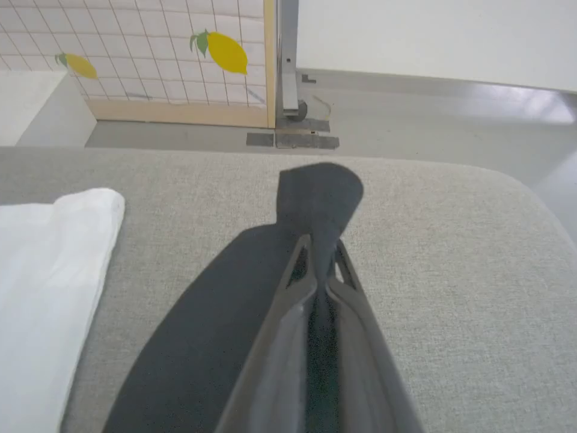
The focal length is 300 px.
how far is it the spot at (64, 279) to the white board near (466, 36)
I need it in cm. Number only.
96.0
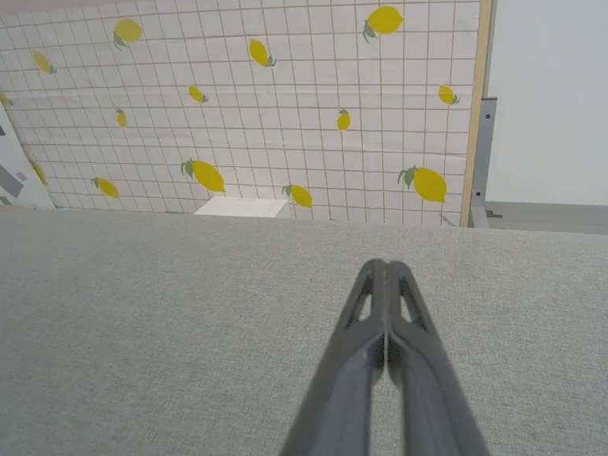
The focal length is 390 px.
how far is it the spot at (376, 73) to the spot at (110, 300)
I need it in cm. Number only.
68.7
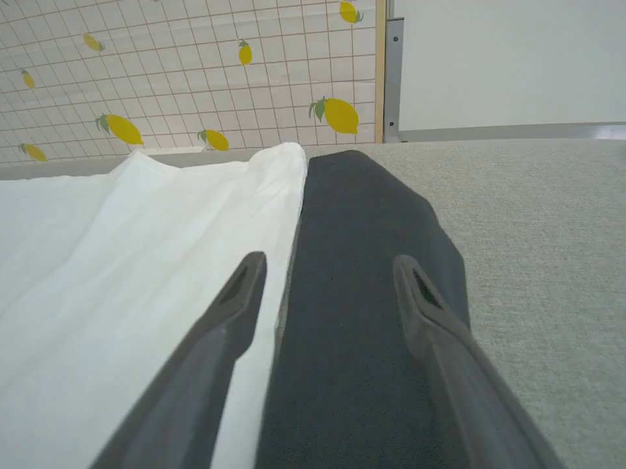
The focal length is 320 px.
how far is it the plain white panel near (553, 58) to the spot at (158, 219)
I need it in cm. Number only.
99.0
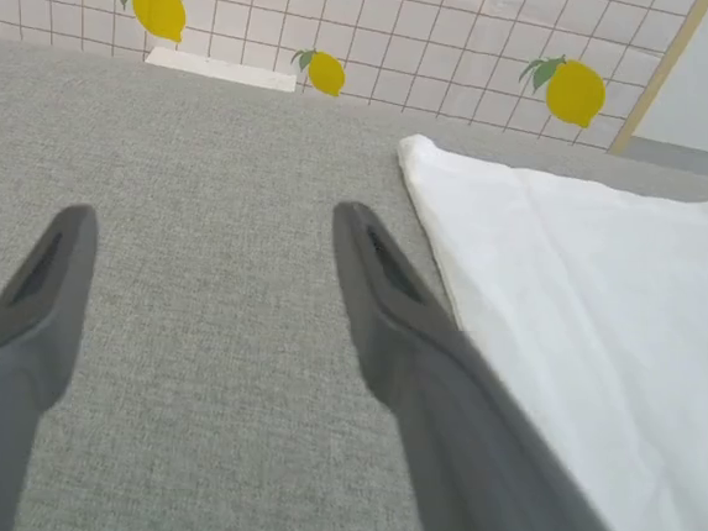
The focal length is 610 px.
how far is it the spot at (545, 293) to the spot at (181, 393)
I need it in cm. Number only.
16.0
